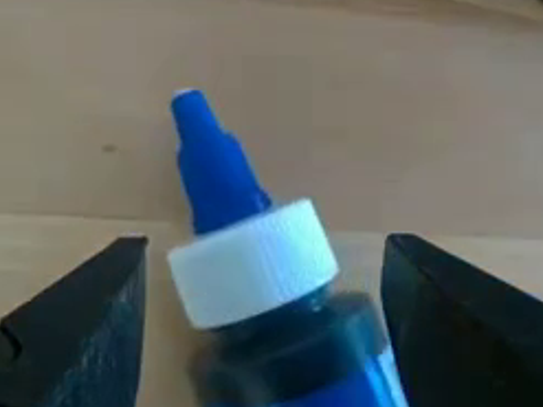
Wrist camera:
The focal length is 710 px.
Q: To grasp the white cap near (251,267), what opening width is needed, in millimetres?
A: 14 millimetres
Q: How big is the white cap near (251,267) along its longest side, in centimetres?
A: 2.7 centimetres
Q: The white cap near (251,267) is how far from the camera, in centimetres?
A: 11.6 centimetres
